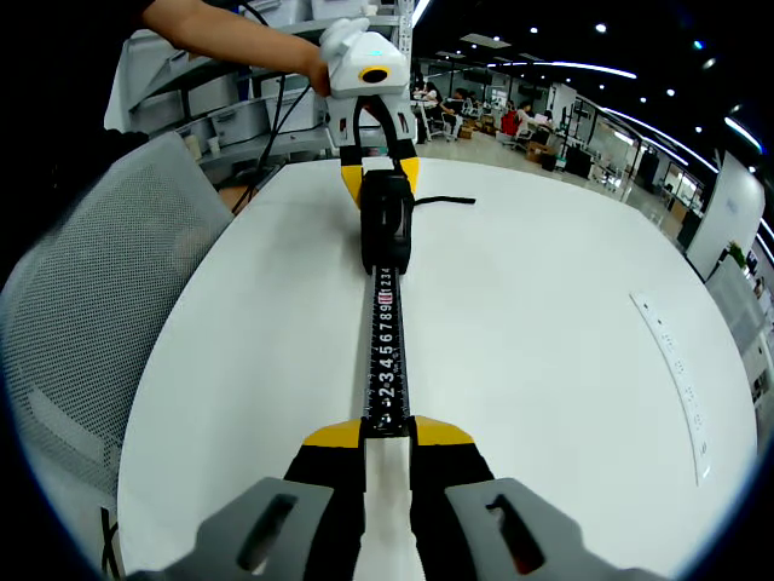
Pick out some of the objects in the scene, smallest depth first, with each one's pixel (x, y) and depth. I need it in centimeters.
gray metal shelf: [318, 138], 86.6 cm
white plastic bin: [246, 120], 91.9 cm
white plastic bin: [307, 113], 95.0 cm
cardboard box: [535, 149], 325.3 cm
red backpack: [509, 122], 356.4 cm

